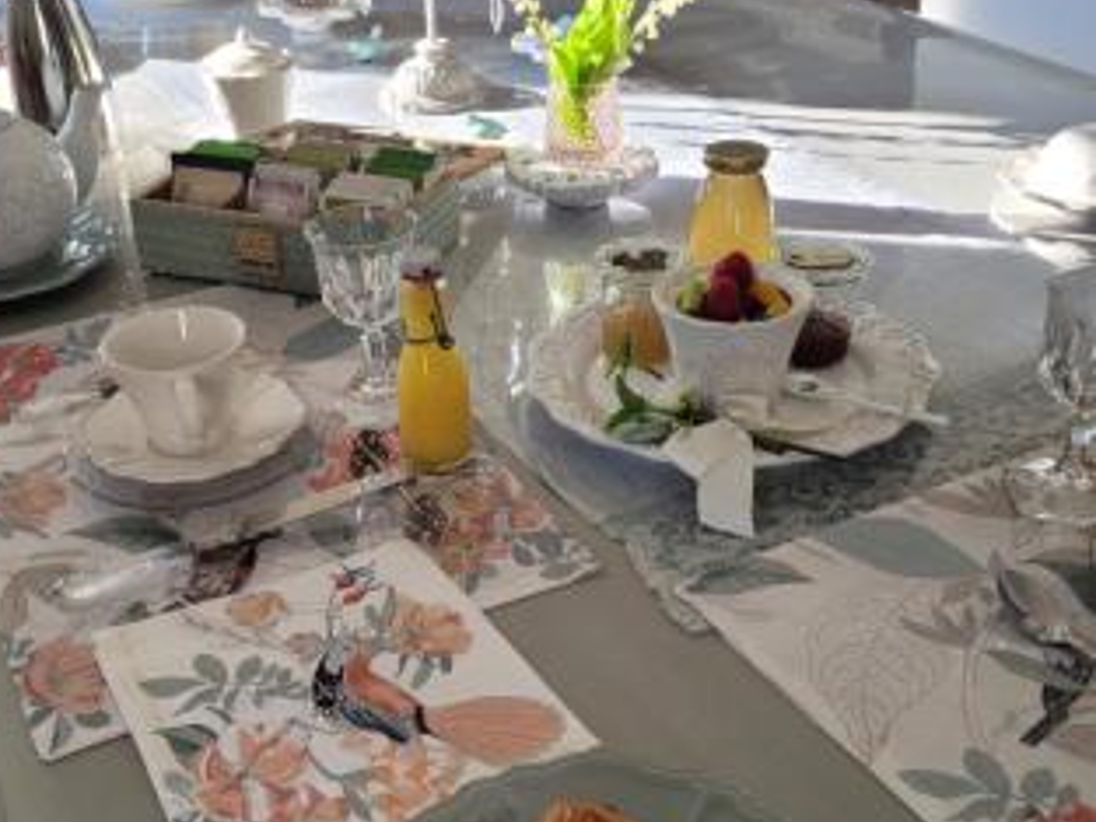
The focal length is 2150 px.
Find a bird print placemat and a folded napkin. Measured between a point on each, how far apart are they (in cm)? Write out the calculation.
Bird print placemat: pixel (117, 540), depth ≈ 125.2 cm
Folded napkin: pixel (323, 718), depth ≈ 111.4 cm
Difference in the image plane ≈ 15.8 cm
Depth difference = 125.2 − 111.4 = 13.8 cm
Straight-line distance = √(difference in the image plane² + depth difference²) = √(15.8² + 13.8²) = 21.0 cm
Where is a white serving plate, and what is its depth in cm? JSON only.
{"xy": [793, 417], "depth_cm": 128.4}
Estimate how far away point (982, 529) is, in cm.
120.8
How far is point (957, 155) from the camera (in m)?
1.654
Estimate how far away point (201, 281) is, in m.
1.545
